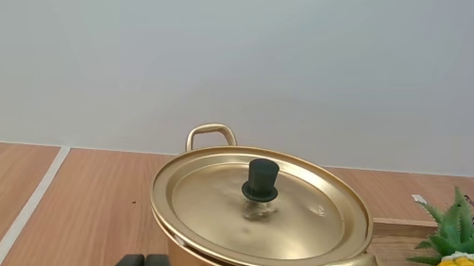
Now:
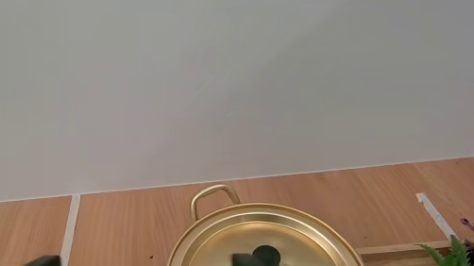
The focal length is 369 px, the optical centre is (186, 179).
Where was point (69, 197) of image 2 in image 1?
[58, 148]
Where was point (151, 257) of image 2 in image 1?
[134, 202]
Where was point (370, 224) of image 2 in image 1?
hidden
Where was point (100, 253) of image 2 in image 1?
[80, 192]
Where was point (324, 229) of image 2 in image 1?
[323, 175]
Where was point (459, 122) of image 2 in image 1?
[455, 133]
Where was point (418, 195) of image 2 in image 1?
[414, 196]
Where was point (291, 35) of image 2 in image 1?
[306, 4]
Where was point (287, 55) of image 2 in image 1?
[300, 25]
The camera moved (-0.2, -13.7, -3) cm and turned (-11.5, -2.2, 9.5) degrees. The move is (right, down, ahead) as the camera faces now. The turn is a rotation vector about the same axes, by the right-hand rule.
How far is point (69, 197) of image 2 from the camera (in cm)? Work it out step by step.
Same point in image 1: (58, 148)
Lens distortion: small
Without the rotation = (58, 148) rotated by (11.5, 2.2, -9.5) degrees = (60, 94)
Shift in y = 94 - 197 = -103 px
Pixels from centre = 94 - 179 = -85 px
Depth = (focal length * move down - pixels from centre * move ahead) / shift = (369 * (-13.7) - (-85) * (-3)) / (-103) = (-5055.3 - 255) / (-103) = -5310.3 / (-103) = 51.6 cm
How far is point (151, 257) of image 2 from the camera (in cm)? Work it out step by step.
Same point in image 1: (134, 202)
Lens distortion: small
Without the rotation = (134, 202) rotated by (11.5, 2.2, -9.5) degrees = (146, 135)
Shift in y = 135 - 257 = -122 px
Pixels from centre = 135 - 179 = -44 px
Depth = (focal length * move down - pixels from centre * move ahead) / shift = (369 * (-13.7) - (-44) * (-3)) / (-122) = (-5055.3 - 132) / (-122) = -5187.3 / (-122) = 42.5 cm
